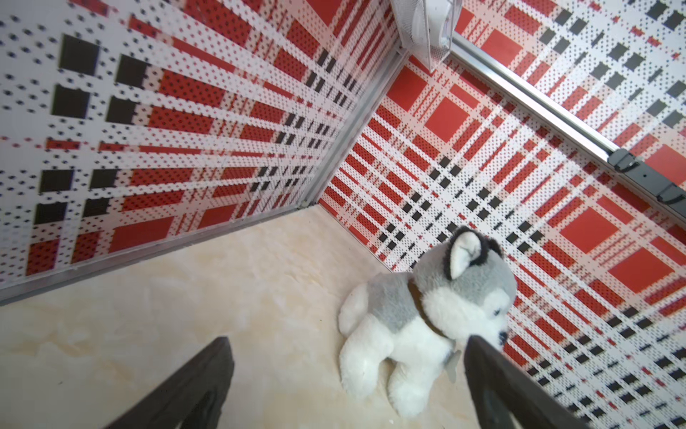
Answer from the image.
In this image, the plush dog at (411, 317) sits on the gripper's right.
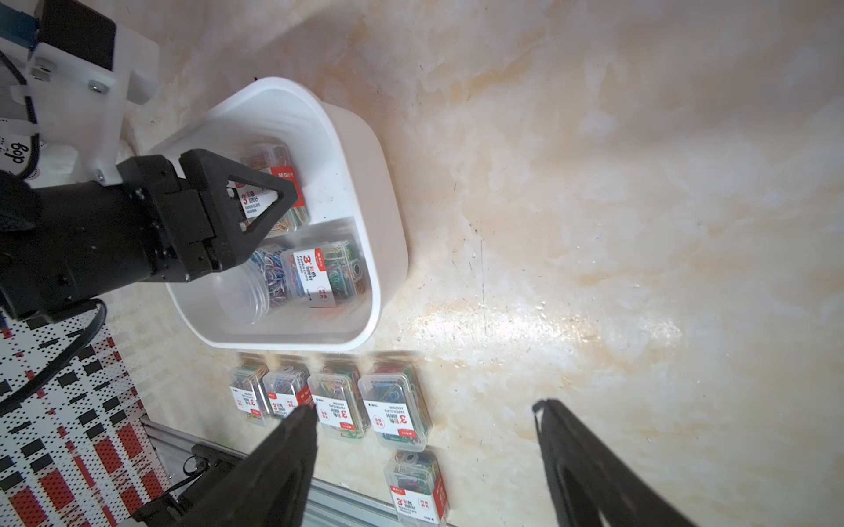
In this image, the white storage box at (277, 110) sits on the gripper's left.
